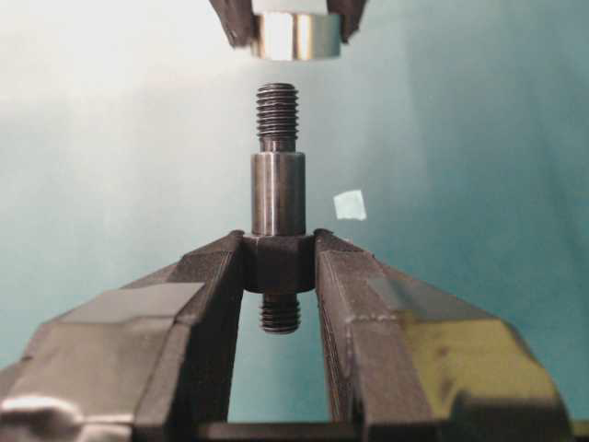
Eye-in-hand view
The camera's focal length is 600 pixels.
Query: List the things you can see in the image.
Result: There is a metal pin with threaded ends, dark gripper jaws, a shiny metal part held by dark pieces at the top, and a small pale square on the surface.
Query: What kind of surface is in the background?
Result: It is a plain, smooth blue-green surface.
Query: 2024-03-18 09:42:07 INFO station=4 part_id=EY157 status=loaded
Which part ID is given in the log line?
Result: EY157
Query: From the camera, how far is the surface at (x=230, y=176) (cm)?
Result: 25.8cm
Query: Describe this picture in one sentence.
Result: Two dark gripper jaws hold a metal pin with threaded ends over a blue-green surface, with a shiny metal ring-like part near the top edge.
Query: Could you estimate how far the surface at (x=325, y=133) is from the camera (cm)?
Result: 26.0cm
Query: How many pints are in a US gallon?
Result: There are 8 US pints in a US gallon.
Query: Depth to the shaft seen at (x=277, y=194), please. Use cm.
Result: 15.4cm
